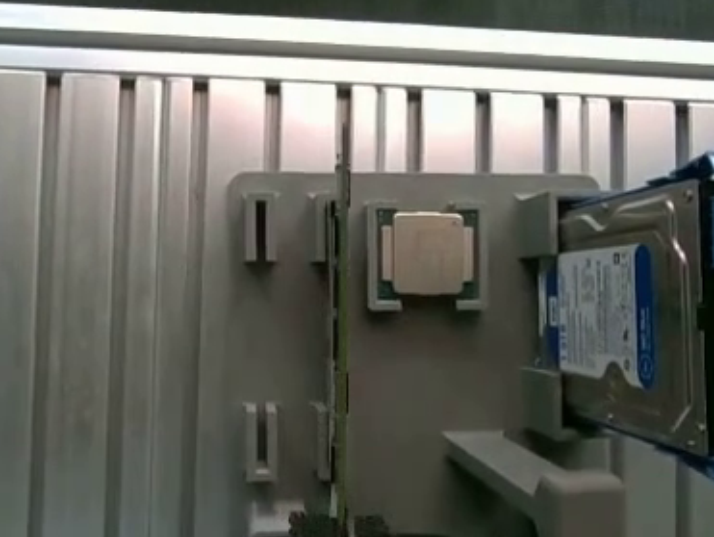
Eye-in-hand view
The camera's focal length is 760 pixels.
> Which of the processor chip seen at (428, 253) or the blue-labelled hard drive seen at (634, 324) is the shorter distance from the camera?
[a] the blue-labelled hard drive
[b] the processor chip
[a] the blue-labelled hard drive
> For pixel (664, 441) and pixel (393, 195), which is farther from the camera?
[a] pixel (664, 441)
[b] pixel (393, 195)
[b] pixel (393, 195)
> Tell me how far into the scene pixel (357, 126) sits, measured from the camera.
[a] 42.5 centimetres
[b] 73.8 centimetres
[a] 42.5 centimetres
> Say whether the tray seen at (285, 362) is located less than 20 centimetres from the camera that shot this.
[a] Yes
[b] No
[b] No
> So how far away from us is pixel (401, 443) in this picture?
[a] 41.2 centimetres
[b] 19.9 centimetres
[a] 41.2 centimetres
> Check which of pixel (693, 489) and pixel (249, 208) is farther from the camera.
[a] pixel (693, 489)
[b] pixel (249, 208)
[a] pixel (693, 489)
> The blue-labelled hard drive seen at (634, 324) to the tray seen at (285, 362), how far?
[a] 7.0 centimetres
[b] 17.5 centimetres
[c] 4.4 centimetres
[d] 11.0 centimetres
[b] 17.5 centimetres
